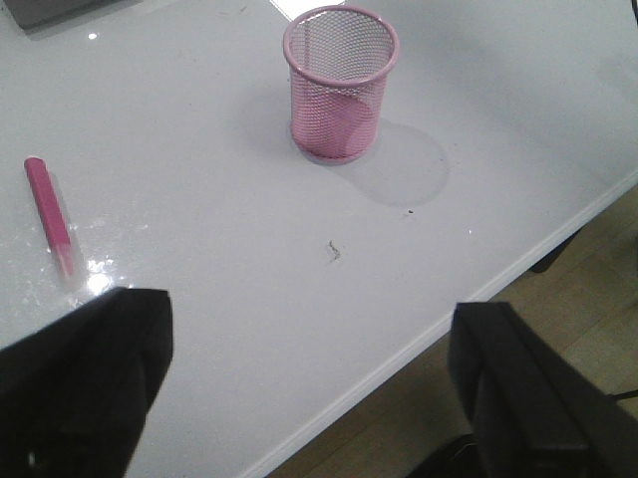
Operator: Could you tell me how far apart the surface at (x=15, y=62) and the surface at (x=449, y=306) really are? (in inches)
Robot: 18.6 in
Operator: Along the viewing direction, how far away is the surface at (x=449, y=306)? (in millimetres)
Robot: 378 mm
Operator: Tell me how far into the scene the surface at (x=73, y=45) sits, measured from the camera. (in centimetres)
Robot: 50.3 cm
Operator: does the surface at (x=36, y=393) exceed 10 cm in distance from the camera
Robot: no
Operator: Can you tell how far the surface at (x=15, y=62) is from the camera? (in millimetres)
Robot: 489 mm
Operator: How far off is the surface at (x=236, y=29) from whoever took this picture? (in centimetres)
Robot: 52.3 cm
